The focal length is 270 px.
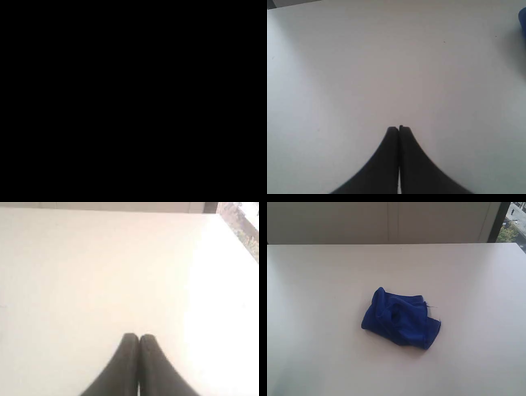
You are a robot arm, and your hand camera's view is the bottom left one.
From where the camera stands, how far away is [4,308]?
380 millimetres

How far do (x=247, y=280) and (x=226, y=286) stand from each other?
47 mm

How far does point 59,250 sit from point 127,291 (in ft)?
0.57

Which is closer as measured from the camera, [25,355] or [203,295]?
[25,355]

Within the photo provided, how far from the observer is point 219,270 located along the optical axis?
486 mm

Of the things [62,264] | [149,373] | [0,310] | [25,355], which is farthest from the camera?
[62,264]

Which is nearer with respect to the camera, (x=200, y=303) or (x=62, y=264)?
(x=200, y=303)

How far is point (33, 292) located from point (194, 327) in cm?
23.7

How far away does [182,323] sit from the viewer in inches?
14.62

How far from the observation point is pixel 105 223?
62.8cm

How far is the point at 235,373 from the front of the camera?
1.023ft

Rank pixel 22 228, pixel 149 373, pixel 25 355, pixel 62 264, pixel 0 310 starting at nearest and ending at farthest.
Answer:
pixel 149 373
pixel 25 355
pixel 0 310
pixel 62 264
pixel 22 228

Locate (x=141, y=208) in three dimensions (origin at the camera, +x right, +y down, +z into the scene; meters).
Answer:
(0.038, -0.277, 0.824)

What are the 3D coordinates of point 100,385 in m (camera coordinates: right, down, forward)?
(-0.008, 0.024, 0.079)

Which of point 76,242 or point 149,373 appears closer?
point 149,373

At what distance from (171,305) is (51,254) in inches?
9.64

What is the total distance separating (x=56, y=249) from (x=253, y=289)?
355 mm

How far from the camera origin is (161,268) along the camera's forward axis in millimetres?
480

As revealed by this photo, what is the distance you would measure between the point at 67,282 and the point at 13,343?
135mm

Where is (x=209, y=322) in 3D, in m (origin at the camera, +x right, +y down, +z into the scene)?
(0.109, 0.032, 0.376)

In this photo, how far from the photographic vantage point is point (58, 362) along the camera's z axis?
0.31 metres

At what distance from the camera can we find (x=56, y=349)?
328 millimetres

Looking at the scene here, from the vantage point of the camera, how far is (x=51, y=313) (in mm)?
377
